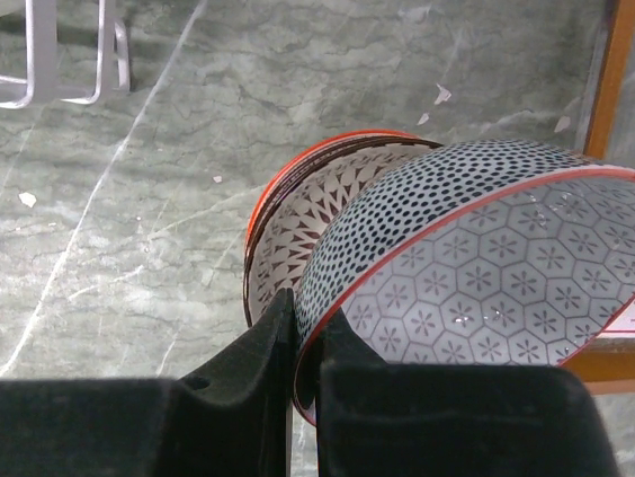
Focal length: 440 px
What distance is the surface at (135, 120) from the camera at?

22.8 cm.

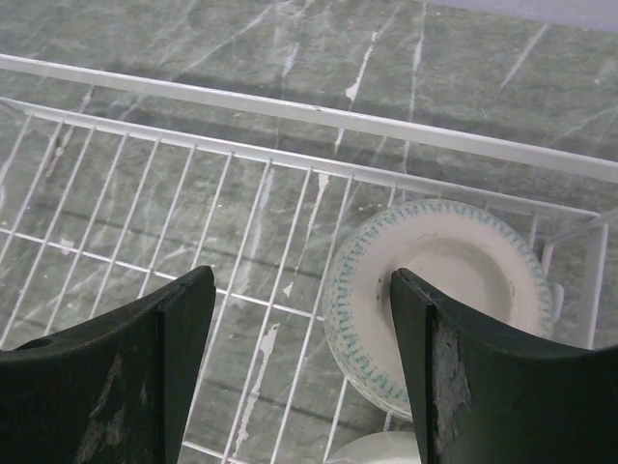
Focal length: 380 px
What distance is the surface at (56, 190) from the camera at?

30.7 cm.

